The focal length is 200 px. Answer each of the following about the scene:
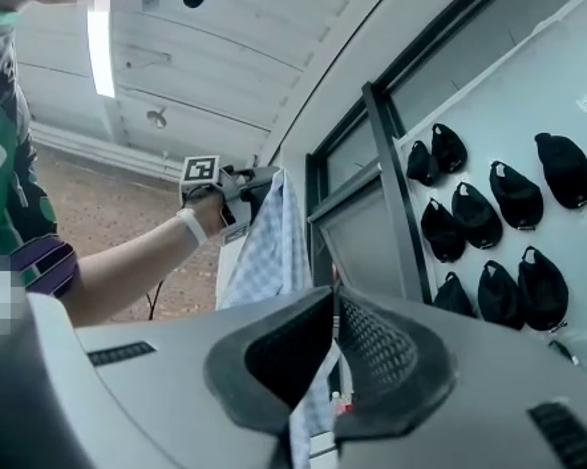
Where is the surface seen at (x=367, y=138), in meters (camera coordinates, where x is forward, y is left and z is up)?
(1.340, -0.552, 0.726)

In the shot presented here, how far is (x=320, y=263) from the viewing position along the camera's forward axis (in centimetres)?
157.9

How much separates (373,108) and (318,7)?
0.851m

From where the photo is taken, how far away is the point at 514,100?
13.76 inches

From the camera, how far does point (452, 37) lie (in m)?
0.579

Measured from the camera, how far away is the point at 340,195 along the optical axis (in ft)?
4.174

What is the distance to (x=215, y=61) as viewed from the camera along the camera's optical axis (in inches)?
50.20

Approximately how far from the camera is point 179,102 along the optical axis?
5.519 ft

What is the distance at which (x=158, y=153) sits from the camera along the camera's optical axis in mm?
2414

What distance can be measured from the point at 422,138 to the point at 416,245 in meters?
0.544

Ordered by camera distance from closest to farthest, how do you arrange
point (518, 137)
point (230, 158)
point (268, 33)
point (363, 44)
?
point (518, 137) → point (363, 44) → point (268, 33) → point (230, 158)

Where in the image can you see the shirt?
[263,243]

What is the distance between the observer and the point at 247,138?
85.37 inches

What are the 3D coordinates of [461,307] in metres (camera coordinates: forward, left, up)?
(0.550, -0.559, -0.288)

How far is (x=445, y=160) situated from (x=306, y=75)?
52.55 inches

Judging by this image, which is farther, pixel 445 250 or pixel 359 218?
pixel 359 218

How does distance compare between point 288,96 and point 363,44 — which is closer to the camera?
point 363,44

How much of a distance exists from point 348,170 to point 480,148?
1.095 metres
